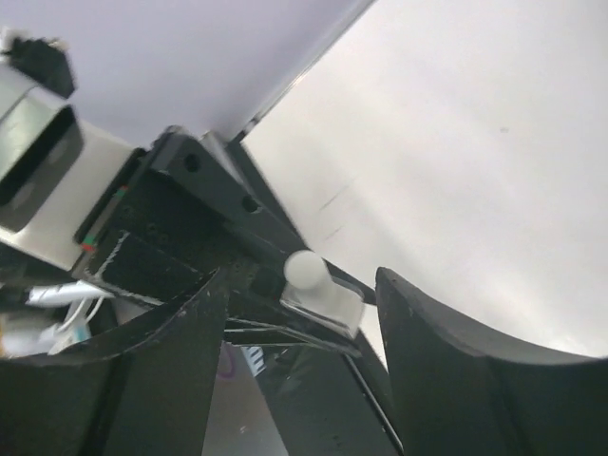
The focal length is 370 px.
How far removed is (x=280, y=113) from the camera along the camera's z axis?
0.602 metres

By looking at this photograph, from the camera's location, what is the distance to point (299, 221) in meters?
0.532

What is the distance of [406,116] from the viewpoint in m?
0.481

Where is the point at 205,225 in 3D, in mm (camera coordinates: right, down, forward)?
(-47, -3, 175)

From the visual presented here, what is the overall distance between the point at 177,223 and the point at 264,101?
0.569 meters

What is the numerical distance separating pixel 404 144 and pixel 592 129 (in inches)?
7.60

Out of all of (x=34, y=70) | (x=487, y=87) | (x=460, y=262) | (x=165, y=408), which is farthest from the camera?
(x=487, y=87)

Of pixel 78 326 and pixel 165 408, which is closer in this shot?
pixel 165 408

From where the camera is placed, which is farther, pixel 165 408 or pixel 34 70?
pixel 34 70

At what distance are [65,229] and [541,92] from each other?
0.463 meters

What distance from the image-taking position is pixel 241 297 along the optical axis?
163 millimetres

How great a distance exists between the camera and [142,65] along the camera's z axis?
0.533 meters

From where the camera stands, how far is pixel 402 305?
0.112 m

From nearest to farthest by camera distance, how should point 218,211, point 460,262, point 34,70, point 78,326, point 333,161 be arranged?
point 34,70 → point 218,211 → point 460,262 → point 333,161 → point 78,326

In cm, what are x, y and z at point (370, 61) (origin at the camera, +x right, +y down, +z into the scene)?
(9.3, -24.7, 53.2)

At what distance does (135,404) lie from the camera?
0.239ft

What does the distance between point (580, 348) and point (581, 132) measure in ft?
0.699

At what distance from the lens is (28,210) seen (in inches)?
4.97

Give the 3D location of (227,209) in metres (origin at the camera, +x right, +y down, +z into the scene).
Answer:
(-0.035, -0.010, 0.166)

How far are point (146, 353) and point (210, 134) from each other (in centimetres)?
65.2

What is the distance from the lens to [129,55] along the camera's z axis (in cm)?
51.5
